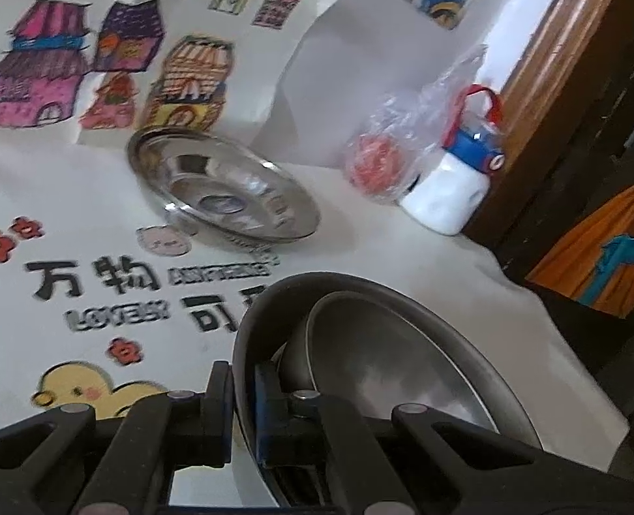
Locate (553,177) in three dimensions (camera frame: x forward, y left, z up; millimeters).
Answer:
(858, -462, 150)

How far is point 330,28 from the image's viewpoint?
485mm

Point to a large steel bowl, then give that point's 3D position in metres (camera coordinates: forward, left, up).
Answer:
(447, 341), at (0.228, -0.064, -0.040)

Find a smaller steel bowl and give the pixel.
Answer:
[379,363]

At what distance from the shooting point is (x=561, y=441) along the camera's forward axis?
41.1 cm

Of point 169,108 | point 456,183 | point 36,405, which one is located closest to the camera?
point 36,405

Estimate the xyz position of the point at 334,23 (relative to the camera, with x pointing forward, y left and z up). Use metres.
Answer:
(0.484, -0.026, 0.251)

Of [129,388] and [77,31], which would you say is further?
[77,31]

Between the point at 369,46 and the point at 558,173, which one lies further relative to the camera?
the point at 558,173

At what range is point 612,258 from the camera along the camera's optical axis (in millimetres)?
1057

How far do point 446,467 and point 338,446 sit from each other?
0.77 inches

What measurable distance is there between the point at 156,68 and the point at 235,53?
83 millimetres

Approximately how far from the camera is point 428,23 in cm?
57.5

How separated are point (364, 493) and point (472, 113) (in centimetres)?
61.7

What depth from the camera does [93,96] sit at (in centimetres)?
36.3

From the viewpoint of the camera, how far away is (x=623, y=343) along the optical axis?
1418mm

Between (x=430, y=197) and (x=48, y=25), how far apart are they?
0.486 m

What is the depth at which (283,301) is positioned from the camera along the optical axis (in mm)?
184

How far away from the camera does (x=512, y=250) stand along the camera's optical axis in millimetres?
933

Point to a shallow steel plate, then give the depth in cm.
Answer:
[223,186], 42.9 cm
